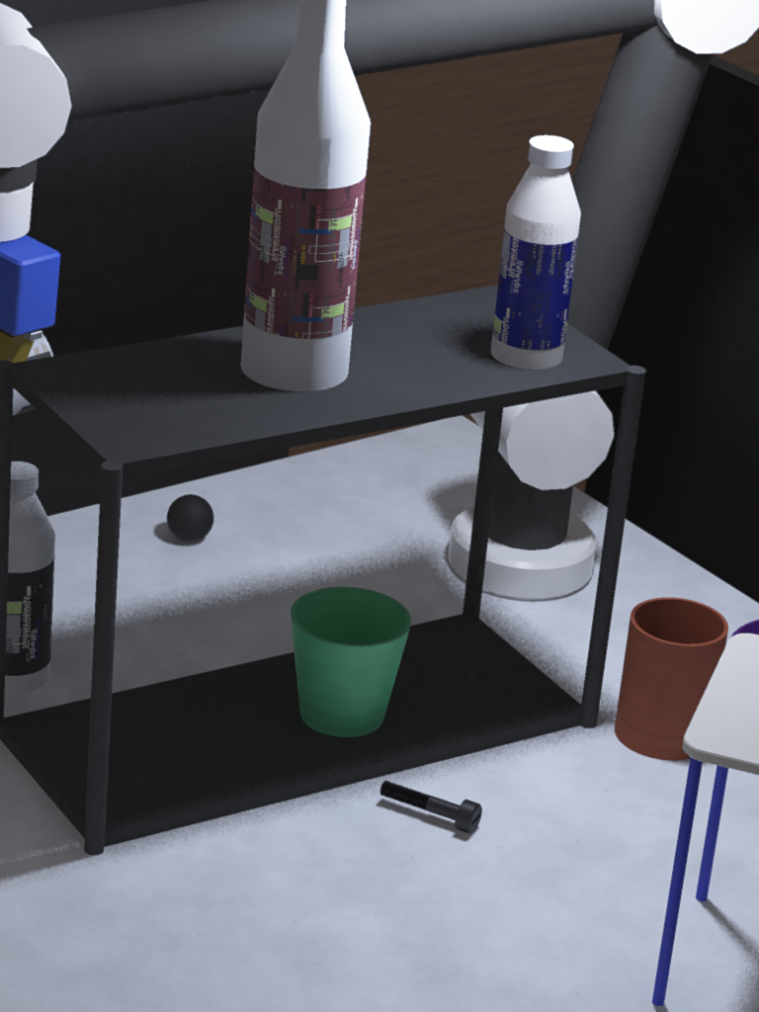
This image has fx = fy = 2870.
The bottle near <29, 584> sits seven feet from the camera.
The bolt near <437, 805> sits seven feet from the camera.
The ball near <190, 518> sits eight feet from the camera.
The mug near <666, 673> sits seven feet from the camera.
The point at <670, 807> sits seven feet from the camera.
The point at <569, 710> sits seven feet from the camera.
